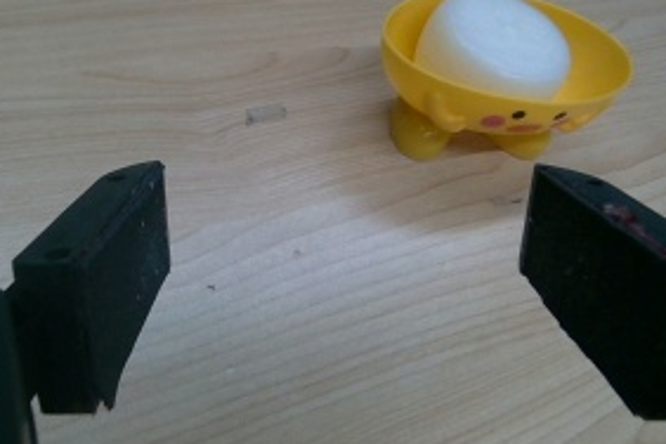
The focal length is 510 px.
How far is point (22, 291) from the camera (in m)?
0.065
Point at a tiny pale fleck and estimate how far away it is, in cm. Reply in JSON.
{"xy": [265, 114], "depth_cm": 25.3}
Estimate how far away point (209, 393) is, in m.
0.176
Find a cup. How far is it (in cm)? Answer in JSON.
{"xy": [459, 105], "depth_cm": 21.6}
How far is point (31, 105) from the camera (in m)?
0.229
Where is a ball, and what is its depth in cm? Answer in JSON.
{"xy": [494, 43], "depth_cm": 21.6}
